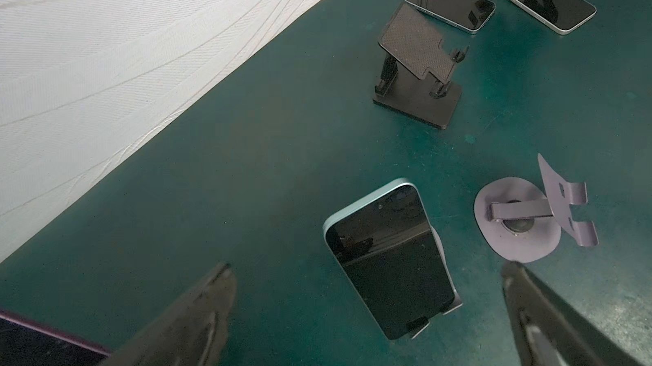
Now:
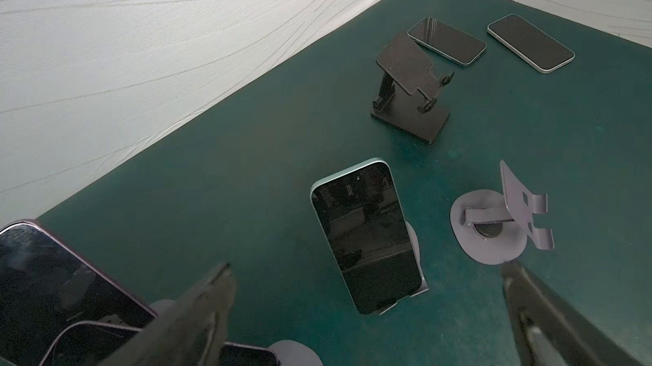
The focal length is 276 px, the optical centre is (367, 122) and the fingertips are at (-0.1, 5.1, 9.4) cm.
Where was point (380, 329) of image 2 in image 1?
[411, 346]
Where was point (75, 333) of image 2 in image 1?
out of view
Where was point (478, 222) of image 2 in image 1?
[508, 218]
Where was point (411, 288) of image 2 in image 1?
[443, 304]
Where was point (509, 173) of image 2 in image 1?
[546, 166]
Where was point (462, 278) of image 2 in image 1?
[494, 281]
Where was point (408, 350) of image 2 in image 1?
out of view
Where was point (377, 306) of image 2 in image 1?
[407, 327]
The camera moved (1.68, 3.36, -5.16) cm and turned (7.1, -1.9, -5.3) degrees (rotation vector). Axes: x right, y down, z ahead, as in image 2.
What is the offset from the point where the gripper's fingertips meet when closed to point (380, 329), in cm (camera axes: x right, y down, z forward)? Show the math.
In image 1: (411, 346)
Lens distortion: small
With the camera's turn undone = (411, 346) rotated by (-7.1, 1.9, 5.3) degrees = (401, 415)
Disparity in y = 415 − 329 = 86 px
Pixels from centre = 415 − 122 = 293 px
Depth = (focal length × move down − pixels from centre × move ahead) ÷ disparity = (276 × 3.36 − 293 × (-5.16)) ÷ 86 = (927.36 − (-1511.88)) ÷ 86 = 2439.24 ÷ 86 = 28.4 cm
Right of the camera ≈ 1.4 cm
Down from the camera ≈ 20.0 cm
From the fingertips = (right, down, depth) − fingertips = (1.4, 20.0, 28.4) − (-0.1, 5.1, 9.4) = (1.5, 14.9, 19.0) cm
Would the fingertips close on that exact spot? no
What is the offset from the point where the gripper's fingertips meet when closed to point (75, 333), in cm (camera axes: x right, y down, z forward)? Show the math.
In image 1: out of view, so can't triangulate
Depth by eye ≈ 17.8 cm
Right of the camera ≈ -18.9 cm
Down from the camera ≈ 12.8 cm
From the fingertips = (right, down, depth) − fingertips = (-18.9, 12.8, 17.8) − (-0.1, 5.1, 9.4) = (-18.8, 7.7, 8.4) cm
Would the fingertips close on that exact spot? no
